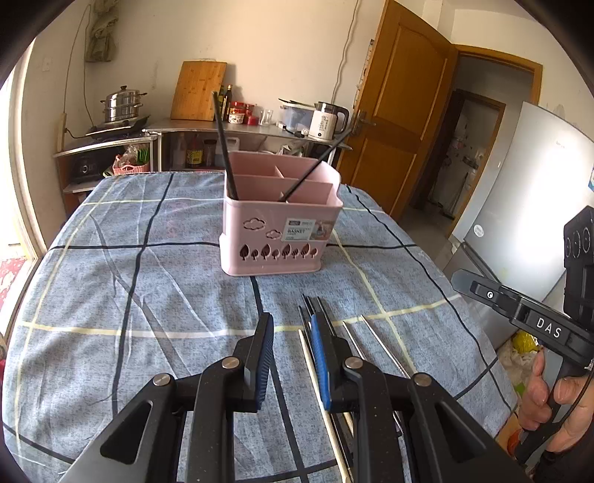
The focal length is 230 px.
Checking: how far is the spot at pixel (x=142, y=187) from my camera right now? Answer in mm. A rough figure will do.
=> 421 mm
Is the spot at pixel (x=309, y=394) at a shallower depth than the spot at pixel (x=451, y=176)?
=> Yes
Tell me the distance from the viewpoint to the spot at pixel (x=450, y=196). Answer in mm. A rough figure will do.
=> 3092 mm
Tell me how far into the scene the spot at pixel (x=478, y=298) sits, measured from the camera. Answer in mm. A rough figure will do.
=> 134 mm
